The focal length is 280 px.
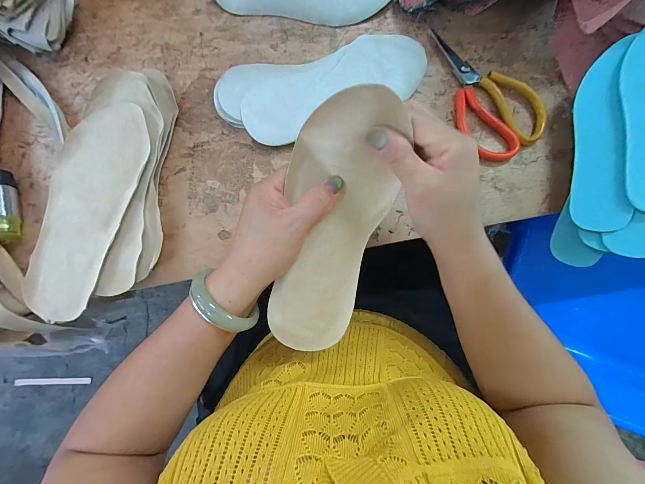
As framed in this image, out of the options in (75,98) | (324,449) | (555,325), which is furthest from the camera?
(555,325)

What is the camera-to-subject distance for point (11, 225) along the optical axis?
1.067 feet

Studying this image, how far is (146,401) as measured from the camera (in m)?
0.240

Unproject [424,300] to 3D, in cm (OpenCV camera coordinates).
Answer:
(16.2, 9.3, 44.8)

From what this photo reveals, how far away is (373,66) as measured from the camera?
1.154 feet

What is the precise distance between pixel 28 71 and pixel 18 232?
0.206 metres

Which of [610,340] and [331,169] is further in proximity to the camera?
[610,340]

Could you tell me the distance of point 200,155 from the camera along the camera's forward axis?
0.349m

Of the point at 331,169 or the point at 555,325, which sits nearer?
the point at 331,169

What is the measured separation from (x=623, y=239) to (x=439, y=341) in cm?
24.5

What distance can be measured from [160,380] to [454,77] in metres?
0.471

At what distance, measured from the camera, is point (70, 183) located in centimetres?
31.8

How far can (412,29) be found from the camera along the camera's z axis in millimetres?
373

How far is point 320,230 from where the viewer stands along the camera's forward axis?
25.8 centimetres

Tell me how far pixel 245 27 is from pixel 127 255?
12.74 inches

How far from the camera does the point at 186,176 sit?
34.7cm

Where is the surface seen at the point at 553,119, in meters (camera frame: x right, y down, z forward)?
(0.293, -0.155, 0.359)

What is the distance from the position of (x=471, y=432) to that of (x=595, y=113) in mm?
368

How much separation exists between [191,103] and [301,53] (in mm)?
156

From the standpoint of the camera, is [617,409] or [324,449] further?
[617,409]

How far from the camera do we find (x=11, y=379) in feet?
3.285

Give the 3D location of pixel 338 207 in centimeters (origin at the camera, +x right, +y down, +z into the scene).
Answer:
(1.4, -3.2, 25.6)

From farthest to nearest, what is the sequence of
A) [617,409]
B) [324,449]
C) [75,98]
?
[617,409] → [75,98] → [324,449]
